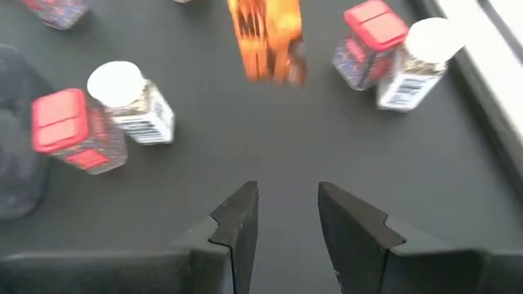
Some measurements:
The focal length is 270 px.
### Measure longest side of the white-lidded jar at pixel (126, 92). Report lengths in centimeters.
11.2 cm

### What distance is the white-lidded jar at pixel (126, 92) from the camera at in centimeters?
24.1 cm

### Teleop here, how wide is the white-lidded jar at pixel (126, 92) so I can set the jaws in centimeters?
5.6 cm

